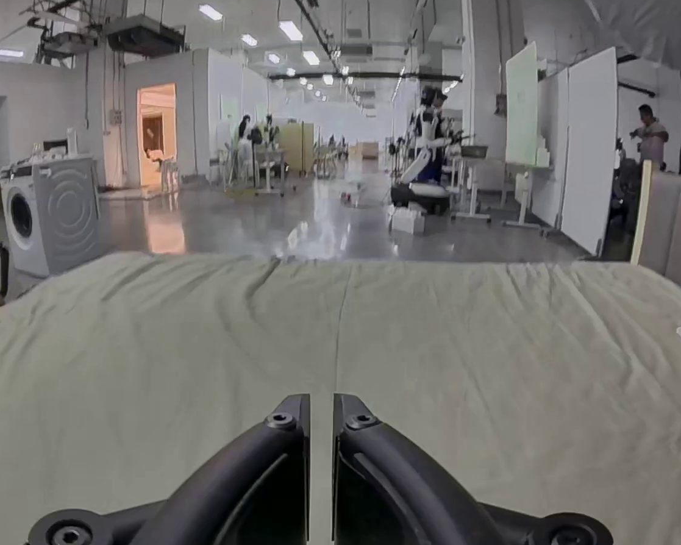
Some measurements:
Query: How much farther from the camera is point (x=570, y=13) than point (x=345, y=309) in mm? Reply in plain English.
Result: By about 3869 mm.
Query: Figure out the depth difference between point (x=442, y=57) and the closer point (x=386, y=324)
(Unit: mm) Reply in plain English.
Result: Approximately 5613 mm.
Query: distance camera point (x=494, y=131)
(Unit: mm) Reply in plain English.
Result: The depth is 5112 mm.
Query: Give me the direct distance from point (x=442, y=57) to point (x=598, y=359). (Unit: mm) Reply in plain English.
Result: Close to 7667 mm.
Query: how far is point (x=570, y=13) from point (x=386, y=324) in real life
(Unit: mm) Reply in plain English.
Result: That's roughly 7965 mm.
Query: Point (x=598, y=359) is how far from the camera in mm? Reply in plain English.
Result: That's 532 mm.
